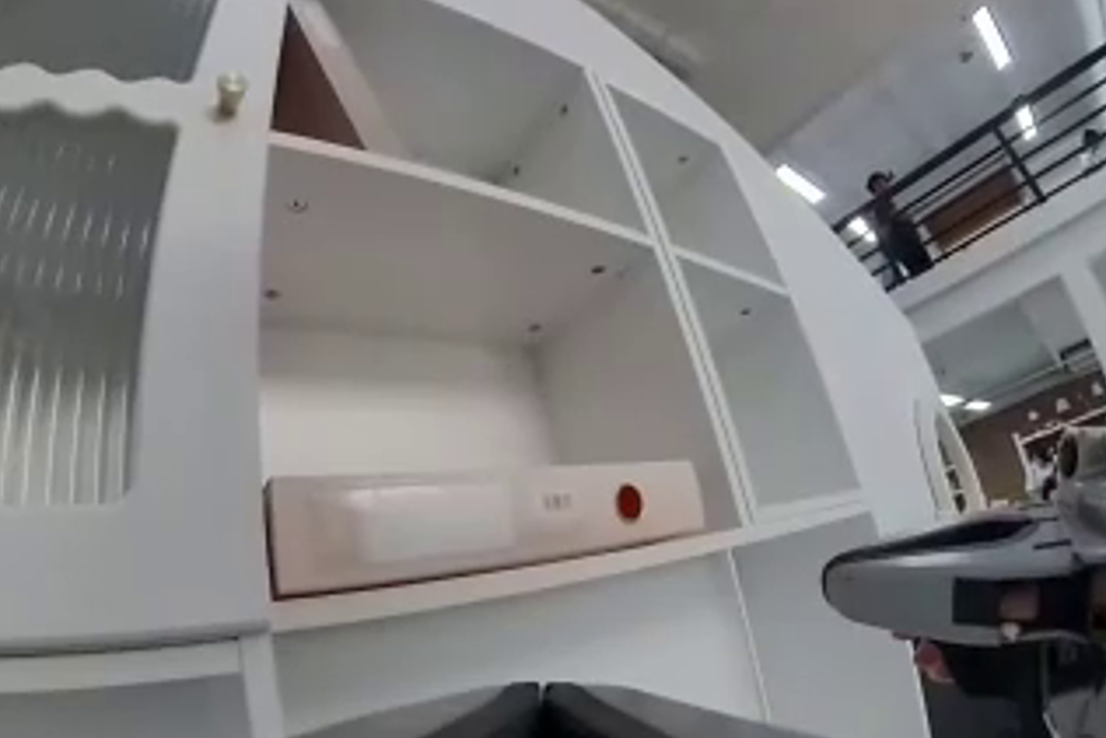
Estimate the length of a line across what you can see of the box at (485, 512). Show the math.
Physical span ≈ 5.5 cm
Edges: (484, 475), (489, 573)
Span in the image = √((489 − 484)² + (573 − 475)²) = 98 px
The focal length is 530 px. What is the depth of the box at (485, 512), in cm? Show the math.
Depth = focal length × physical span ÷ span in the image = 530 × 5.5 ÷ 98 = 29.7 cm
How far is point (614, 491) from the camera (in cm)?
35.8
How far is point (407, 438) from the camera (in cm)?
54.0
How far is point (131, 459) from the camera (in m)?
0.195
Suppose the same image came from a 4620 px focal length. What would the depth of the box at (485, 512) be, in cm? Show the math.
Depth = focal length × physical span ÷ span in the image = 4620 × 5.5 ÷ 98 = 259.3 cm
